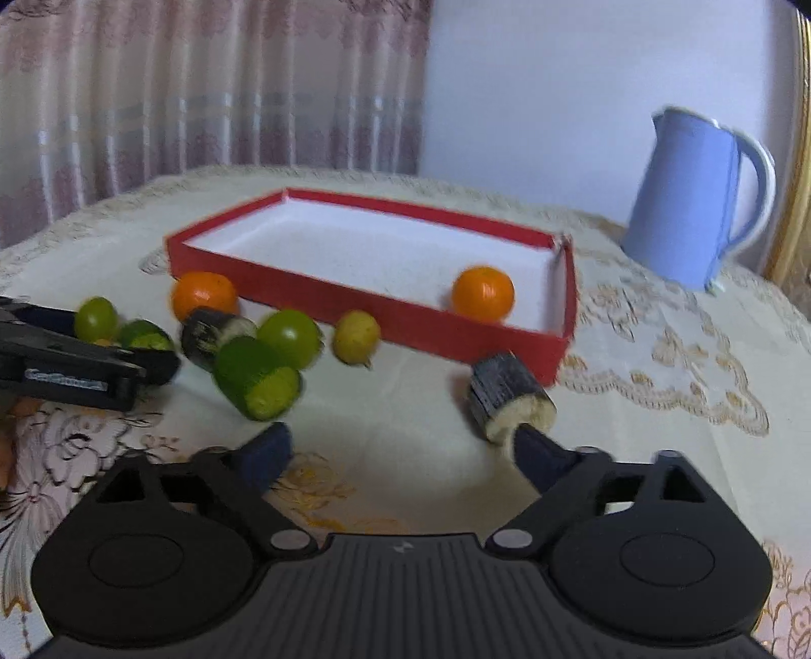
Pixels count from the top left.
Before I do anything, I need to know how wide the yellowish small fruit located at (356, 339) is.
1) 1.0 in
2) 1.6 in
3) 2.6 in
1) 1.0 in
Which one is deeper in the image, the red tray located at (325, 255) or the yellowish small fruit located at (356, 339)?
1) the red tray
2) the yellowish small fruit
1) the red tray
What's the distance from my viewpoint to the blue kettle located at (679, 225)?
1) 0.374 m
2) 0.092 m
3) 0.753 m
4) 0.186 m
1) 0.374 m
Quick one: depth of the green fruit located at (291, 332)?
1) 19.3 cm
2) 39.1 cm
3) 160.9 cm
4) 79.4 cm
1) 19.3 cm
